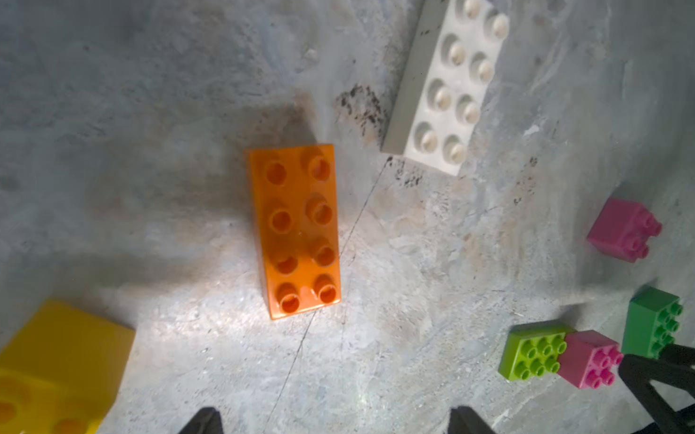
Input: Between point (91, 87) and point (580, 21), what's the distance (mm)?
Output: Best guess: 233 millimeters.
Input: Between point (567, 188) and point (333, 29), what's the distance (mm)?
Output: Best guess: 179 millimeters.
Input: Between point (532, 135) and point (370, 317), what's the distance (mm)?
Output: Best guess: 135 millimeters.
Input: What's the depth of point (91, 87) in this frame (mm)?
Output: 102 millimeters from the camera.
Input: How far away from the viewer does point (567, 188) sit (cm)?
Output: The camera is 21.5 centimeters from point (567, 188).
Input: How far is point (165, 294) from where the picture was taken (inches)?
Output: Roughly 4.9 inches.
